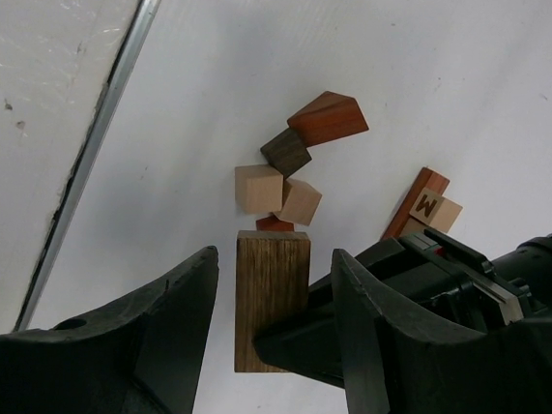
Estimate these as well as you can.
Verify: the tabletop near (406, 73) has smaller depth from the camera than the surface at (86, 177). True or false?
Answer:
False.
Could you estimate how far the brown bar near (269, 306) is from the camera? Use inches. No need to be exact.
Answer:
6
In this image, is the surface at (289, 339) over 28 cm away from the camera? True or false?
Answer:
False.
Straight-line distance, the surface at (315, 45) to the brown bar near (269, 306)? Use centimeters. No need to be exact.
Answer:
22
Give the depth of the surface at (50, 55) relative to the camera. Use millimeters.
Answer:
230
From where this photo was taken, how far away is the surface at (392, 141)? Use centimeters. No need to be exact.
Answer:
35
